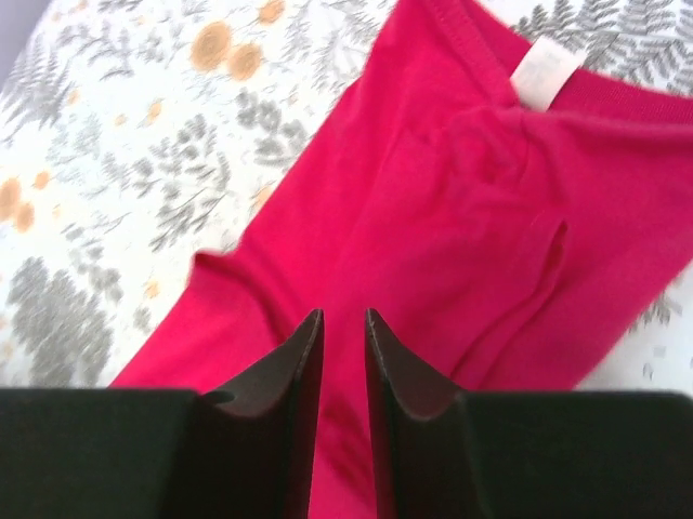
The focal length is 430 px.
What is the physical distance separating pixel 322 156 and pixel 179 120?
135 millimetres

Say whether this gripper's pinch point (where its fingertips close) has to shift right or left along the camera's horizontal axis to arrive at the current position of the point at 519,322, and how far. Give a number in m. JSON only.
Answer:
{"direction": "right", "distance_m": 0.077}

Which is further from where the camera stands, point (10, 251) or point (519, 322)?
point (10, 251)

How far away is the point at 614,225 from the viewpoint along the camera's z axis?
0.180 m

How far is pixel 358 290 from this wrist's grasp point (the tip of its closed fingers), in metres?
0.071

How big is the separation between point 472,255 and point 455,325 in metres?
0.034

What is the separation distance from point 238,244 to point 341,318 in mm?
88

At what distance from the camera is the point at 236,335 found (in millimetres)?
257

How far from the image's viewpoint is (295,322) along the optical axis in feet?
0.785

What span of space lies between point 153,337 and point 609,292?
10.61 inches

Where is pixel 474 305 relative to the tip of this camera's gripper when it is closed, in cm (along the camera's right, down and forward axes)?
(6.1, 0.0, 4.8)

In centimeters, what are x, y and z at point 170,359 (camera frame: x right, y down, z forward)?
(-11.5, 6.2, 27.7)

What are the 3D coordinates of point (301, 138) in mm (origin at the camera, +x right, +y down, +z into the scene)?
(-28, -77, 262)

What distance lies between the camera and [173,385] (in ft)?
0.902

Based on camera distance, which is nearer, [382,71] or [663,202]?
[663,202]

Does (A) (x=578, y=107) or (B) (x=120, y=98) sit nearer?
(A) (x=578, y=107)

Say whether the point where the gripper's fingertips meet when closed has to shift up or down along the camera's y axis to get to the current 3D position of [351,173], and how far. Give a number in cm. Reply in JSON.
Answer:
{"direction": "up", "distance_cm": 6.9}

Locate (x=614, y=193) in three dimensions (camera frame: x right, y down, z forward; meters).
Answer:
(0.116, -0.031, 0.182)

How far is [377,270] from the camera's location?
0.707 feet

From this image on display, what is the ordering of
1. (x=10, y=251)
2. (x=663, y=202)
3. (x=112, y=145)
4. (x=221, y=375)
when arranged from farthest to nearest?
(x=10, y=251) → (x=112, y=145) → (x=221, y=375) → (x=663, y=202)

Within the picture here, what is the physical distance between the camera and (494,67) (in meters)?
0.210

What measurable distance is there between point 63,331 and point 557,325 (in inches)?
14.03

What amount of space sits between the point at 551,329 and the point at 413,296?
6.3 centimetres

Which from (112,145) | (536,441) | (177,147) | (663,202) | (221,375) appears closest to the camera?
(536,441)

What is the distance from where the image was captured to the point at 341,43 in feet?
0.848

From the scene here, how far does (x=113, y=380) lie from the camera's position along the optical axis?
1.006 ft

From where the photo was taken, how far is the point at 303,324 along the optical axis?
0.127 m
